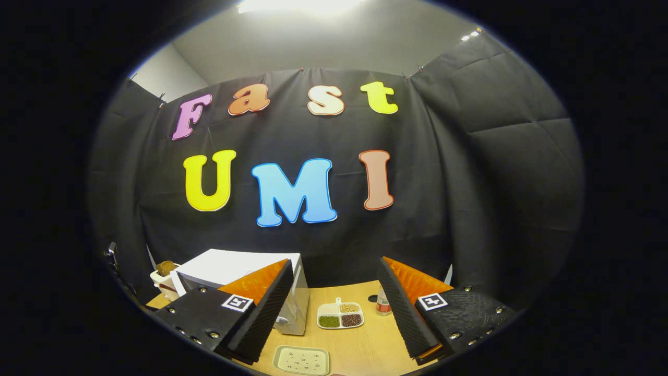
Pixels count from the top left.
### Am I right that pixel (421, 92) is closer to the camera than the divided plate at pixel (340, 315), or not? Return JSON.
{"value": false}

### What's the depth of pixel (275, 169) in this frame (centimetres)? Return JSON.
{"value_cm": 67.9}

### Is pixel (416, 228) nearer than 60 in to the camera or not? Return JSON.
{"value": true}

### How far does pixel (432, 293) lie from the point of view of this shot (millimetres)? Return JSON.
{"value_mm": 73}

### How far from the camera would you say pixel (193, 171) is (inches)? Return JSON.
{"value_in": 23.2}

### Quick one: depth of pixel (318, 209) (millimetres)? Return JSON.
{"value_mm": 702}

